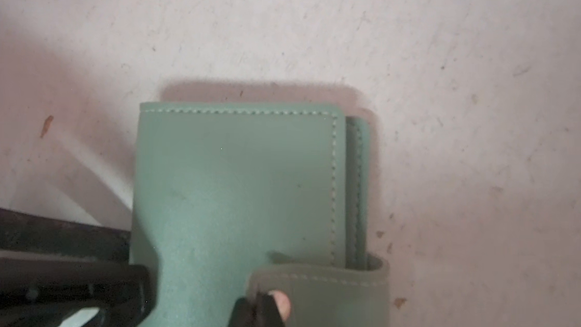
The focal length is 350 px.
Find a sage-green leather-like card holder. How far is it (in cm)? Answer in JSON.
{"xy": [251, 177], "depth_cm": 10.8}
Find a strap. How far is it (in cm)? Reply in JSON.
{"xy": [337, 319], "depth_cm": 9.6}
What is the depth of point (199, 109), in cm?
11.3
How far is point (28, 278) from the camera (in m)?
0.086
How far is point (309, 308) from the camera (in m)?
0.097
